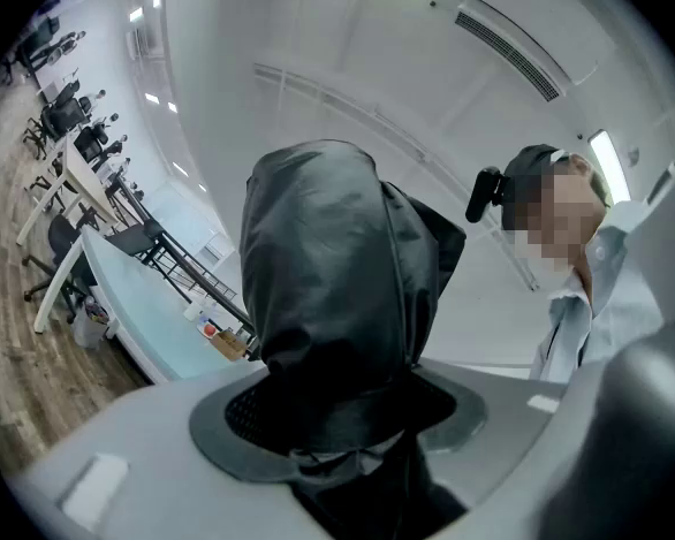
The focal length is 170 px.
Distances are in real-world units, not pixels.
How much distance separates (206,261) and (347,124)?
6321 millimetres

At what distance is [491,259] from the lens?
2456 millimetres

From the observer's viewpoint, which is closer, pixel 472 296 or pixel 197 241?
pixel 472 296

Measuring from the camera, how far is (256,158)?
345.8 centimetres

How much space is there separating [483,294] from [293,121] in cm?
522.5

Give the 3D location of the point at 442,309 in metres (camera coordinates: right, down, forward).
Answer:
(2.776, 1.033, 4.090)

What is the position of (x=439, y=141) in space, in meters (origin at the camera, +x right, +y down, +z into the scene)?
(1.202, -1.551, 1.611)

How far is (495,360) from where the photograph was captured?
2.230 m

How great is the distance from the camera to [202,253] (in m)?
5.603

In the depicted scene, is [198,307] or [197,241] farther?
[197,241]

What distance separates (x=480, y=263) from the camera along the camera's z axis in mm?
2669

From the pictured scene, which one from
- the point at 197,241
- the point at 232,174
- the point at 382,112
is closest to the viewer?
the point at 382,112

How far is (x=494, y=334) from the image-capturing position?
2546mm

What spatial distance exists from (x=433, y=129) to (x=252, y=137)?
340.3cm

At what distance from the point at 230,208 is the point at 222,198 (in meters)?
0.470

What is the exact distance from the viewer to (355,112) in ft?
6.050

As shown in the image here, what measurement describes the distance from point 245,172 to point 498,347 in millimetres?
6482

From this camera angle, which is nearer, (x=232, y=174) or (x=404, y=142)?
(x=404, y=142)

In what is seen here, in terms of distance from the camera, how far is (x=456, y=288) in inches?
140.86

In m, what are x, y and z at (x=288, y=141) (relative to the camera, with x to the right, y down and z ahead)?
(-0.994, -2.593, 2.980)

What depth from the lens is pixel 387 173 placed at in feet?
8.227

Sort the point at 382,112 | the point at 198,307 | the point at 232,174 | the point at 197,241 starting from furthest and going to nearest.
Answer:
the point at 197,241, the point at 232,174, the point at 382,112, the point at 198,307

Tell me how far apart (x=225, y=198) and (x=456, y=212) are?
4911 millimetres
